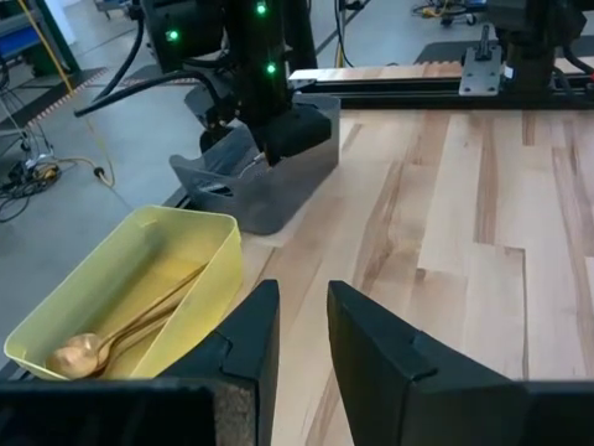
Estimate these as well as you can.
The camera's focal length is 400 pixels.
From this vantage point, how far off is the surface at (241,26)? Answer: 357 millimeters.
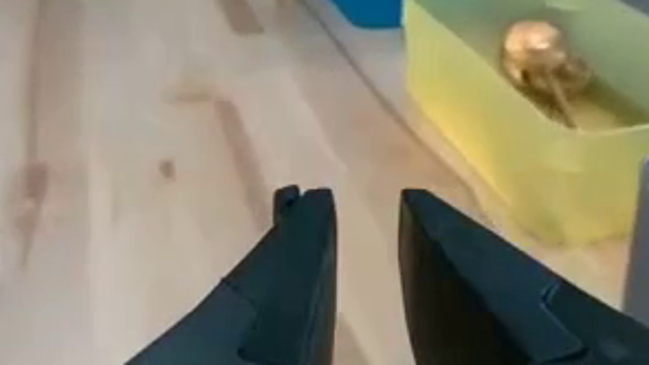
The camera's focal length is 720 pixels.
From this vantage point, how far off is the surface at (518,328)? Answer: 68 millimeters.
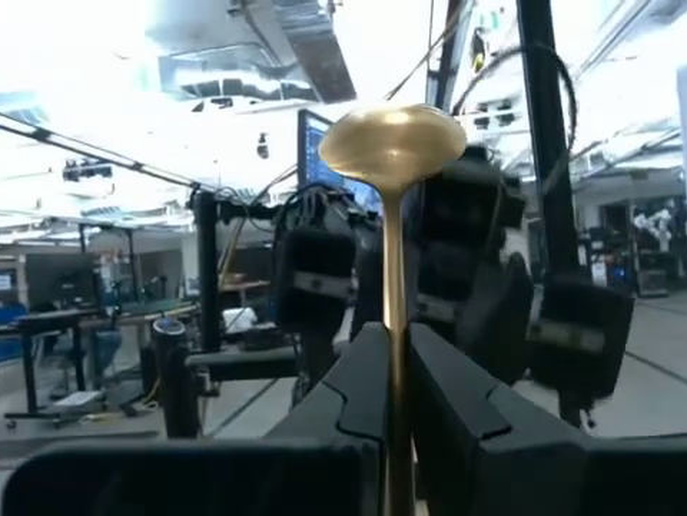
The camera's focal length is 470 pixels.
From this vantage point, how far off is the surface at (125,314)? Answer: 4557 millimeters.
